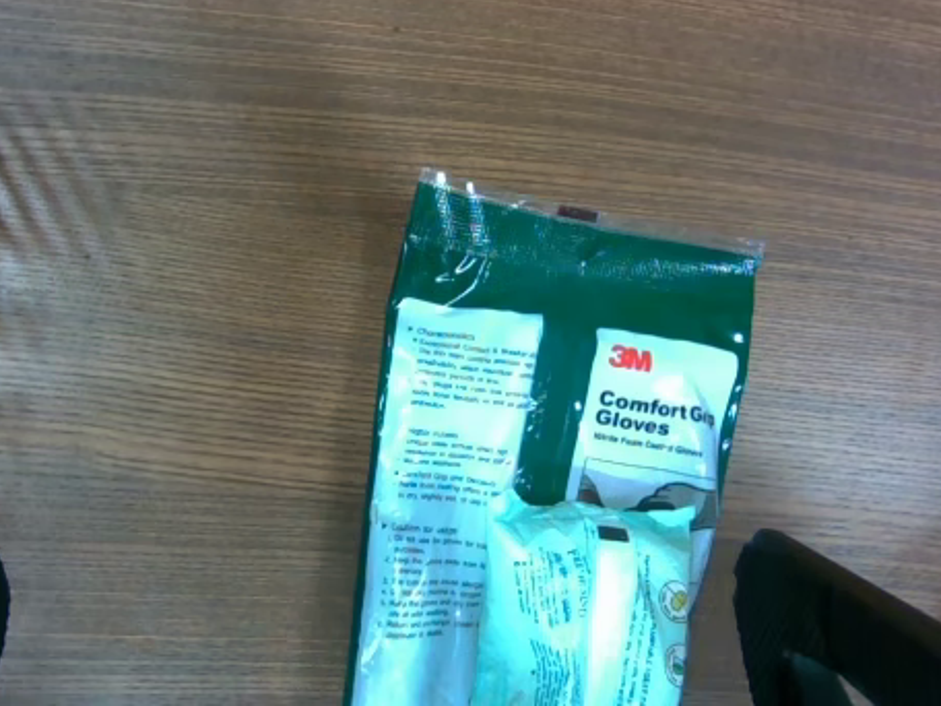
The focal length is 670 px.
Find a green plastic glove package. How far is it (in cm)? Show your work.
Pixel: (572, 314)
Opposite edges: (376, 434), (718, 500)
Span in pixels = √((718 - 376)² + (500 - 434)²) = 348 px
Real span ≈ 12.7 cm
Depth = focal length × real span / span in pixels = 670 × 12.7 / 348 = 24.5 cm
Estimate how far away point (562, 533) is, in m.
0.211
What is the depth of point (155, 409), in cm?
23.6
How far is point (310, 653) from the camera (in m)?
0.238
